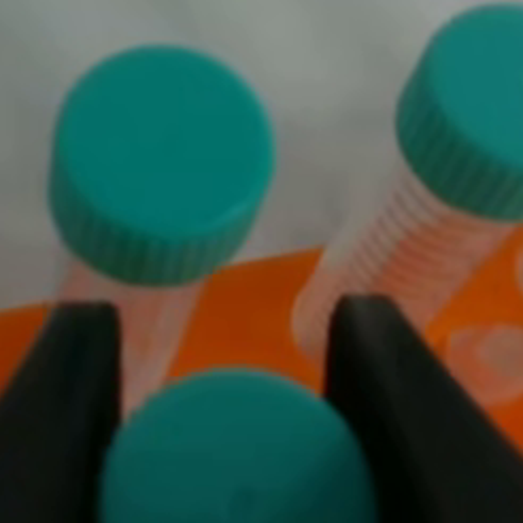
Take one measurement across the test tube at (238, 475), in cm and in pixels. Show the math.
Real size ≈ 2.0 cm
Edges: (103, 475), (366, 475)
Size in the image = 366 - 103 = 263 px
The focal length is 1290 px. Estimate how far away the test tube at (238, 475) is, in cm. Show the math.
Distance = focal length * real size / size in the image = 1290 * 2.0 / 263 = 9.8 cm
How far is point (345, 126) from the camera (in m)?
0.272
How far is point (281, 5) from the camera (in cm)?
28.8
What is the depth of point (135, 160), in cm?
12.8
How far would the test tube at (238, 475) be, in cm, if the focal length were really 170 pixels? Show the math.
Distance = focal length * real size / size in the image = 170 * 2.0 / 263 = 1.3 cm
